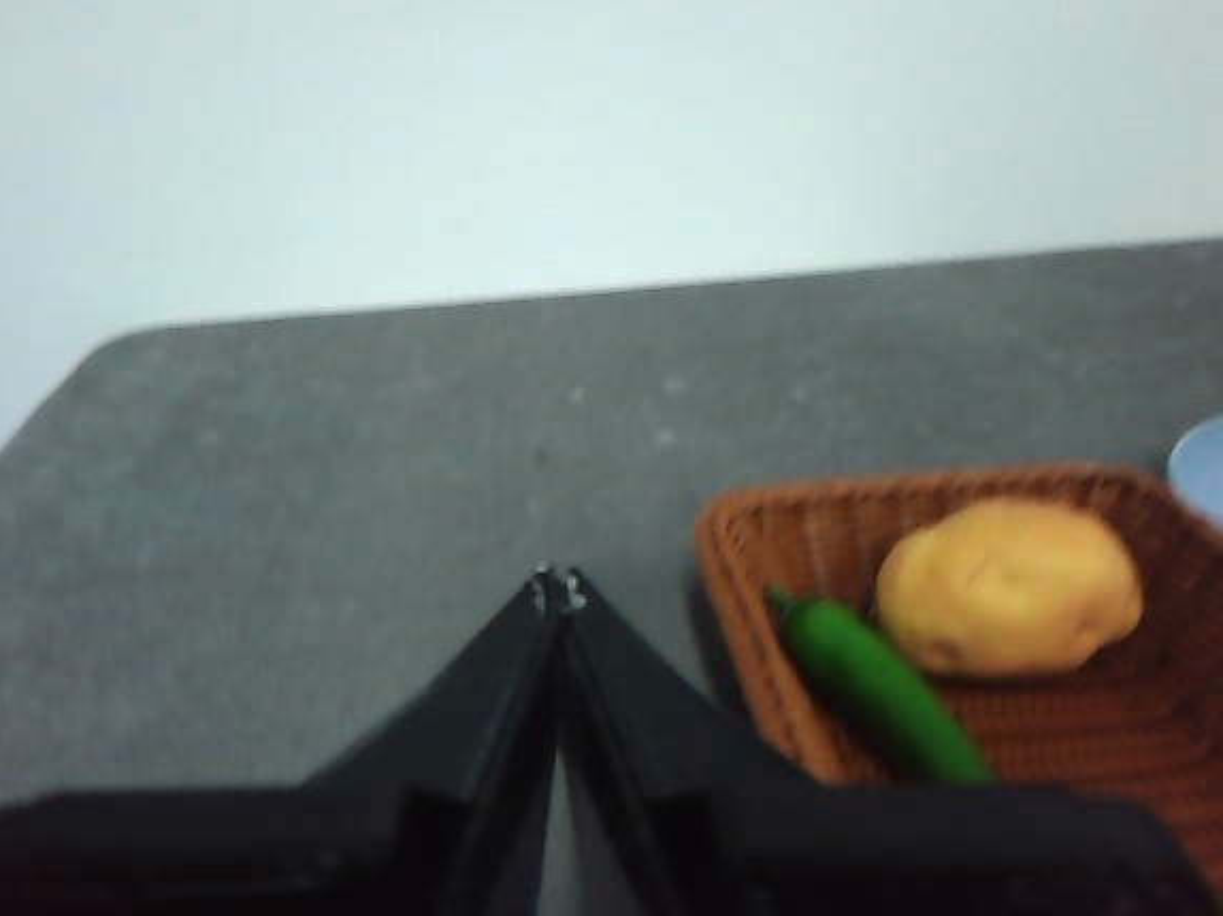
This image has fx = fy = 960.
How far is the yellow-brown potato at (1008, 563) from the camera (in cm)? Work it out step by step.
Actual size ≈ 6.5 cm
Opposite edges: (1008, 499), (1008, 674)
Size in the image = 674 − 499 = 175 px
Depth = focal length × actual size / size in the image = 960 × 6.5 / 175 = 35.7 cm
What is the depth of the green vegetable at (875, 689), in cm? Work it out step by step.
Actual size ≈ 2.9 cm
Opposite edges: (846, 719), (905, 660)
Size in the image = √((905 − 846)² + (719 − 660)²) = 83 px
Depth = focal length × actual size / size in the image = 960 × 2.9 / 83 = 33.5 cm
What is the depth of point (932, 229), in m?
0.82
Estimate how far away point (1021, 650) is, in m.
0.34
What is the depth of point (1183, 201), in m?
0.83
